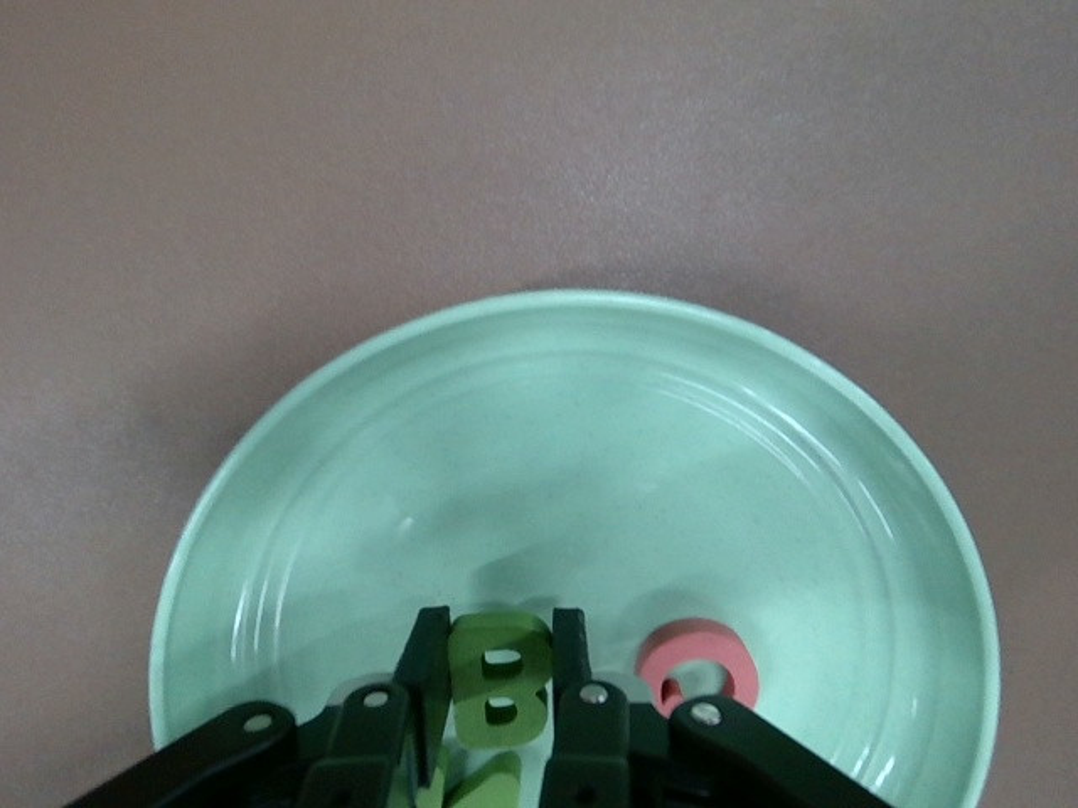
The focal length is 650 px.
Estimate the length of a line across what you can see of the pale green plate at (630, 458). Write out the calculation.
True span ~ 17.3 cm
Edge pixels: (201, 502), (981, 568)
Apparent span = sqrt((981 - 201)**2 + (568 - 502)**2) = 783 px
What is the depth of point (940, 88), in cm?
15.4
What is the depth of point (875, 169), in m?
0.157
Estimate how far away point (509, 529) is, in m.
0.168
